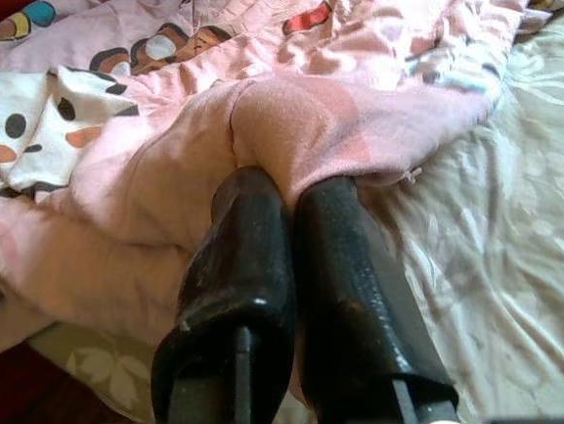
distance camera to the surface at (449,227) (cm): 36.8
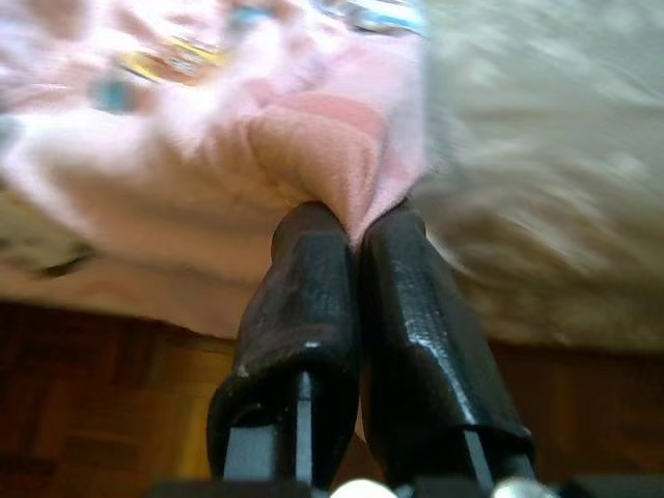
distance camera to the surface at (65,276) (cm): 30.8
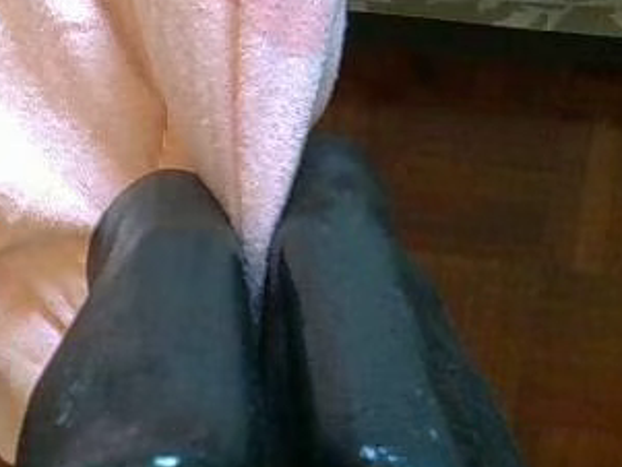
distance camera to the surface at (1,29) (cm): 10.8
